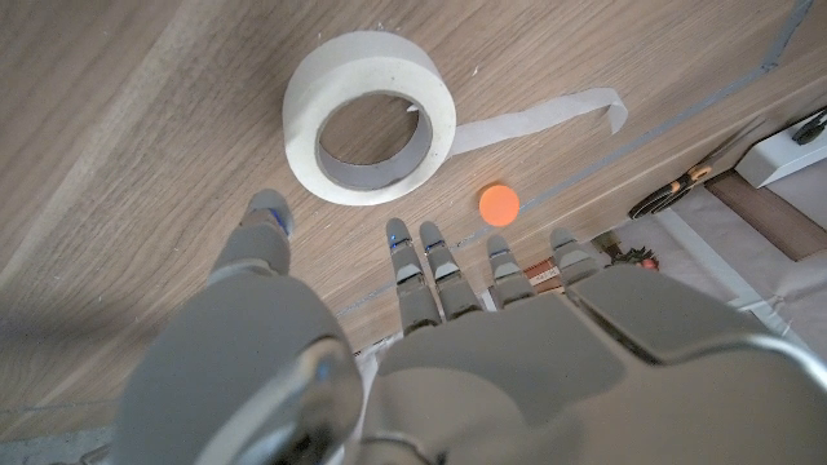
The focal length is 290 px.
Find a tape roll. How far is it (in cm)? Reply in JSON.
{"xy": [368, 63], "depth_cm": 15.1}
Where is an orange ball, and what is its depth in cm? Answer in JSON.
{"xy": [498, 199], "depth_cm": 31.6}
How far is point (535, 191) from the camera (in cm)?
36.0
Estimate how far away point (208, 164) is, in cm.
20.0
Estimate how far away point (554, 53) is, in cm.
20.7
